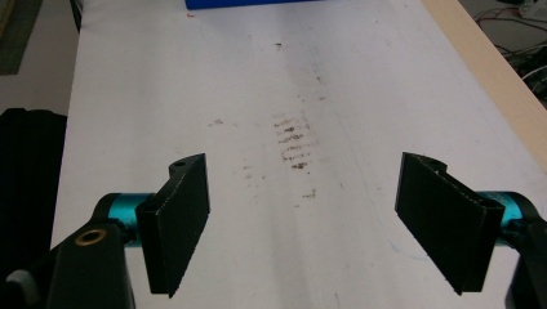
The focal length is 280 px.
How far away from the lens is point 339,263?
25.4 cm

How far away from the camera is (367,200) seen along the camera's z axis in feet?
0.927

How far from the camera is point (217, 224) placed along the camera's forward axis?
26.4cm

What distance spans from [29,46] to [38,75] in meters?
0.198

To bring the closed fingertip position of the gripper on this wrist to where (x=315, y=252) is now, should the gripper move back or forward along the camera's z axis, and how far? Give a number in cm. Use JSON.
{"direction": "forward", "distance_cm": 14.4}

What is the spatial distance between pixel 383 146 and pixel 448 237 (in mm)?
249

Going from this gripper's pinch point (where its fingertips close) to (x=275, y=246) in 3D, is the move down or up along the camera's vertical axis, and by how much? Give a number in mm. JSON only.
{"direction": "down", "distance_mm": 79}

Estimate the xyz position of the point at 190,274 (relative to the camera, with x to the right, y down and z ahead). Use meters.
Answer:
(-0.072, 0.105, 0.243)

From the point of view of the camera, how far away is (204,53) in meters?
0.366

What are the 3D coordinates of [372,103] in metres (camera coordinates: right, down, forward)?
(0.120, -0.061, 0.340)

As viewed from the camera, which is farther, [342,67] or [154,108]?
[342,67]

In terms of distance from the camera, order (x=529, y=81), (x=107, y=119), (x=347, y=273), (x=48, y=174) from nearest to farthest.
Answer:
1. (x=347, y=273)
2. (x=107, y=119)
3. (x=48, y=174)
4. (x=529, y=81)

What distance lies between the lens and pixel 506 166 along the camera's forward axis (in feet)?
1.013

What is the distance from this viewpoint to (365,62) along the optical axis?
0.372 m

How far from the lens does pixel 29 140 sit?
400mm

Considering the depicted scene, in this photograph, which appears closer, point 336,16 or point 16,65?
point 336,16

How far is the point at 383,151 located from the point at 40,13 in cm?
182.0

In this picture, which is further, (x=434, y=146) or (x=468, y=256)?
(x=434, y=146)

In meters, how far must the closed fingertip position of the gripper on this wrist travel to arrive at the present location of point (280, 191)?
0.173

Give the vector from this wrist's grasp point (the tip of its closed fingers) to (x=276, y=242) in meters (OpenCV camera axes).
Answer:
(-0.005, 0.076, 0.147)

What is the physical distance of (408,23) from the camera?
414 mm

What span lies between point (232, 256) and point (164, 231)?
19.7 centimetres

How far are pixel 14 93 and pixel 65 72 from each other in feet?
0.660

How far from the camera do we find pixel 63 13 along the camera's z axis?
1404 mm

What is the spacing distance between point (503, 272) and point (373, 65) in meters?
0.267

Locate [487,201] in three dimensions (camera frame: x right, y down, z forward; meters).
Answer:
(0.052, 0.012, 0.068)

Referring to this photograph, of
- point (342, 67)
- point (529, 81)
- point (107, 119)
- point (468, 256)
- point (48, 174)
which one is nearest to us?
point (468, 256)
